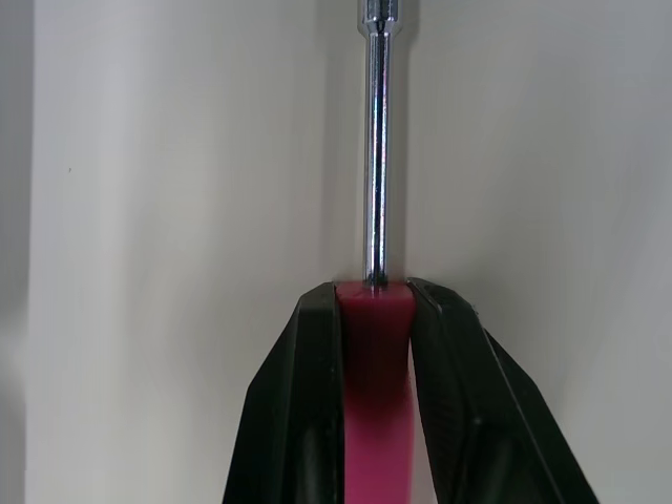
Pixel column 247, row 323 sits 10.4 cm from the camera.
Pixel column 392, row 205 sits 9.7 cm from the camera.
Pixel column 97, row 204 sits 10.3 cm from the camera.
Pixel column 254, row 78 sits 9.3 cm from the camera.
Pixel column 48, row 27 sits 9.6 cm from the camera.
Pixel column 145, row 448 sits 11.5 cm from the camera.
